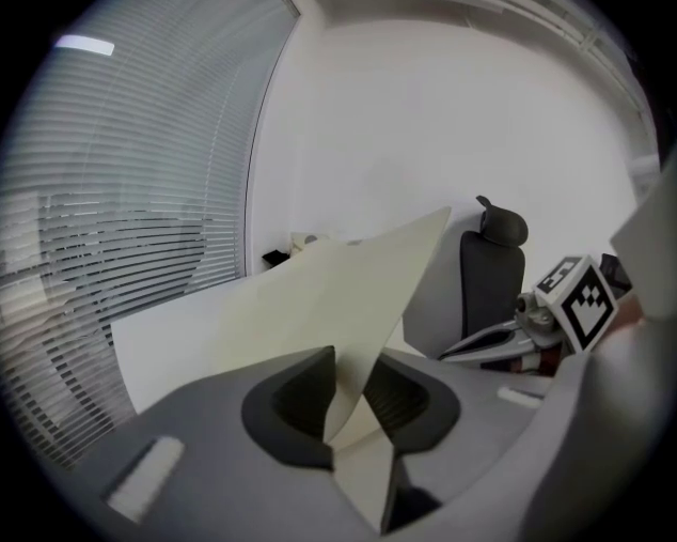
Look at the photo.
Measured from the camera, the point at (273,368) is 60mm away.
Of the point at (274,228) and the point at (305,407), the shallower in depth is the point at (305,407).
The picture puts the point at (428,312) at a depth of 698mm.
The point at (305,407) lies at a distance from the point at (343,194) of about 786mm.
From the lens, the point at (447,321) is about 673mm away.
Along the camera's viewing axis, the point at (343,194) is 718mm out.
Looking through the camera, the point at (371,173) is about 658mm away.
